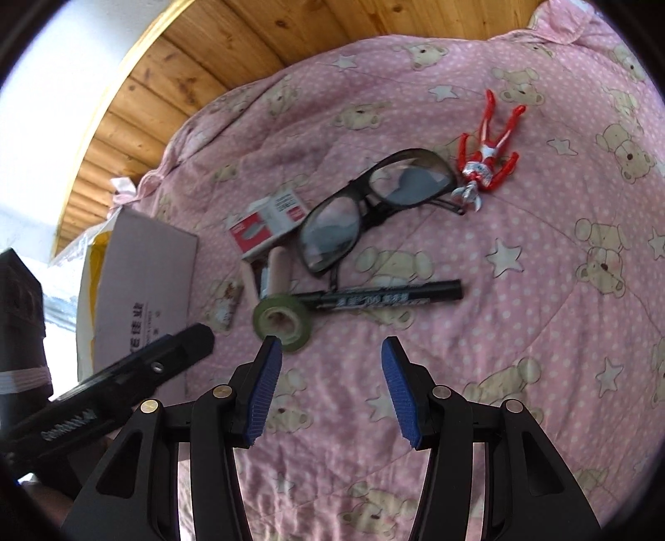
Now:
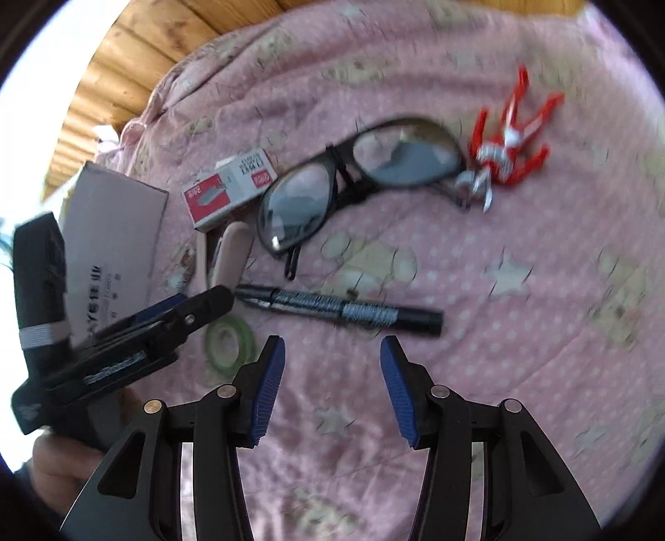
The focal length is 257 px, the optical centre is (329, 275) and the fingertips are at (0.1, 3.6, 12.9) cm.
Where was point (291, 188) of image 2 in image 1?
[321, 220]
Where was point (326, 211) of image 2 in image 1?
[357, 233]
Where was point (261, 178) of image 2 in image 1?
[295, 213]
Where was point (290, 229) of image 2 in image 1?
[326, 254]
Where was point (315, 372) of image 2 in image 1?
[363, 366]
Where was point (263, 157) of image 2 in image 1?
[294, 196]
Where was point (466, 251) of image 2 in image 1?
[468, 245]
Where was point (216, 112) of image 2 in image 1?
[238, 161]
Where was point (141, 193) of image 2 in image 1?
[175, 237]
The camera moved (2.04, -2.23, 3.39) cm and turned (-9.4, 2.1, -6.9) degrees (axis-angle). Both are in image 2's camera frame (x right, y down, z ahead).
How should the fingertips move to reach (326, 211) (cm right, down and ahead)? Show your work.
Match in image 1: (357, 233)
Lens distortion: small
With the camera's turn undone = (357, 233) rotated by (9.4, -2.1, 6.9) degrees = (356, 192)
Parallax in x = 356 - 326 = 30 px
Pixels from centre = 356 - 329 = 27 px
Depth = (focal length · move right - pixels from centre · move ahead) / parallax = (257 · 2.04 - 27 · 3.39) / 30 = (524.28 - 91.53) / 30 = 432.75 / 30 = 14.4 cm
Right of the camera = (x - centre x) · depth / focal length = (326 - 329) · 14.4 / 257 = -0.2 cm
Down from the camera = (y - centre y) · depth / focal length = (211 - 275) · 14.4 / 257 = -3.6 cm
Offset = (right, down, depth) - fingertips = (-0.2, -3.6, 14.4) - (0.1, 3.6, 12.9) = (-0.3, -7.2, 1.5) cm
Would closing now pinch that exact spot? no
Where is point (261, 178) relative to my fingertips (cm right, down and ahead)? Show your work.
Match in image 1: (295, 213)
Lens distortion: too large to triangulate
Estimated depth ≈ 16.9 cm
Right of the camera ≈ -4.8 cm
Down from the camera ≈ -6.9 cm
Offset = (right, down, depth) - fingertips = (-4.8, -6.9, 16.9) - (0.1, 3.6, 12.9) = (-4.9, -10.5, 4.0) cm
Would closing now pinch that exact spot? no
